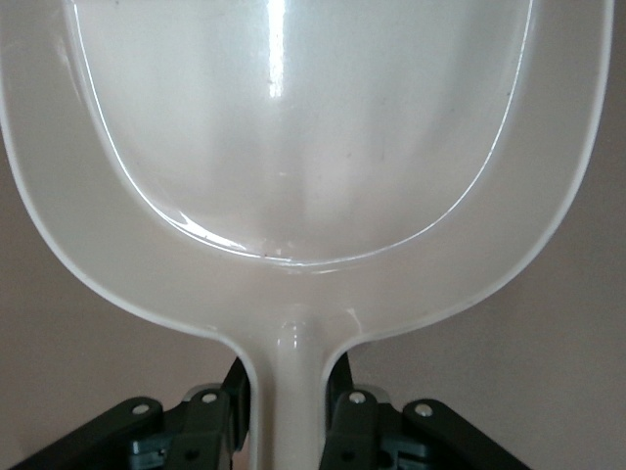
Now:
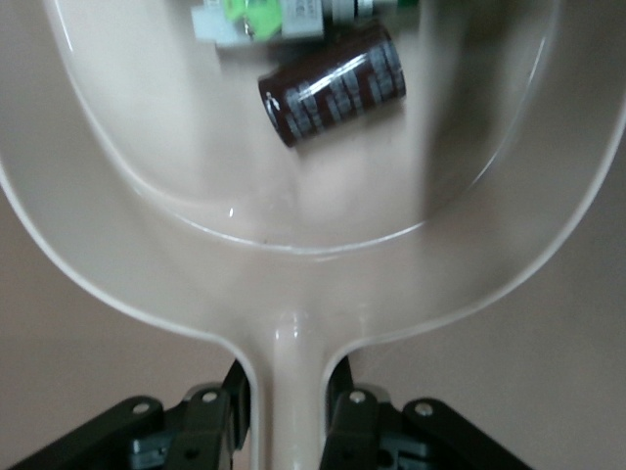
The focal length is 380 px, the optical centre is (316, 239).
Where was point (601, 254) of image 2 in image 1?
[592, 231]
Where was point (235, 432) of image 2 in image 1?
on the gripper
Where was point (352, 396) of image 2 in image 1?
on the gripper
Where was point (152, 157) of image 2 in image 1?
[179, 136]
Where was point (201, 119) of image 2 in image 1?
[225, 102]
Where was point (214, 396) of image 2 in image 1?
on the gripper
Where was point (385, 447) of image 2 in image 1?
on the gripper
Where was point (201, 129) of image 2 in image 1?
[225, 111]
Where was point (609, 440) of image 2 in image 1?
[601, 411]
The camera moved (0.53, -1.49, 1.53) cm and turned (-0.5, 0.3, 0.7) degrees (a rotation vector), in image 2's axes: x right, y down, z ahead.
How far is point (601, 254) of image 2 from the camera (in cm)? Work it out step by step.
Same point in image 1: (592, 231)
Lens distortion: small
Corrected for the turn = (592, 231) rotated by (0.5, -0.3, -0.7) degrees = (589, 224)
Disparity in y = 224 − 254 = -30 px
Pixels from centre = 224 − 239 = -15 px
Depth = (focal length × move down − pixels from centre × move ahead) ÷ disparity = (380 × (-1.49) − (-15) × 1.53) ÷ (-30) = (-566.2 − (-22.95)) ÷ (-30) = -543.25 ÷ (-30) = 18.1 cm
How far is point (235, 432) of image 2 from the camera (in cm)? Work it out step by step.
Same point in image 1: it moves with the camera, so can't triangulate
Depth by eye ≈ 12.4 cm
